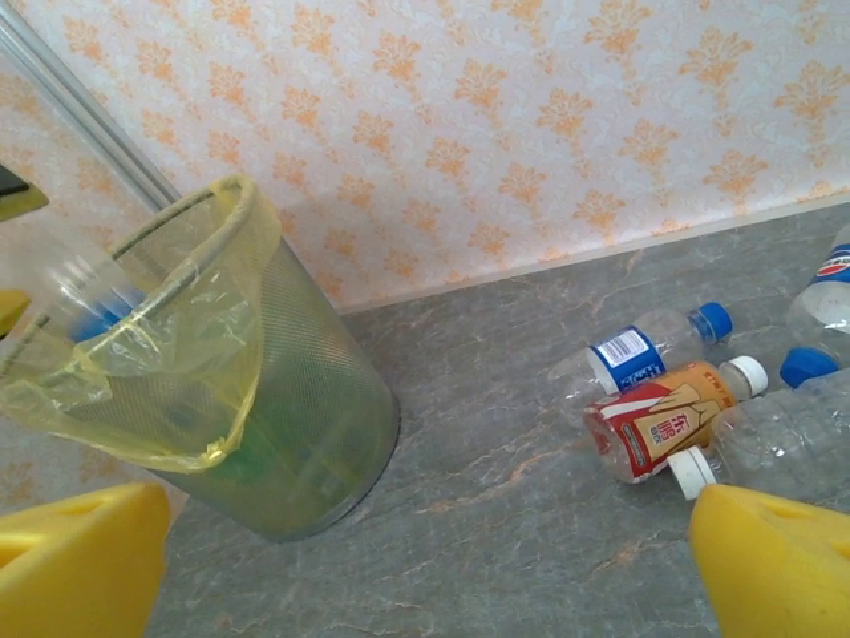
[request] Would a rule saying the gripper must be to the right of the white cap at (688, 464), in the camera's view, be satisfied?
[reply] no
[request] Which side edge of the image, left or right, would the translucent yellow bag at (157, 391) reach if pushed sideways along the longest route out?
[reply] right
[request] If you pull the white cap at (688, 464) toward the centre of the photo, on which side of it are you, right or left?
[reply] left
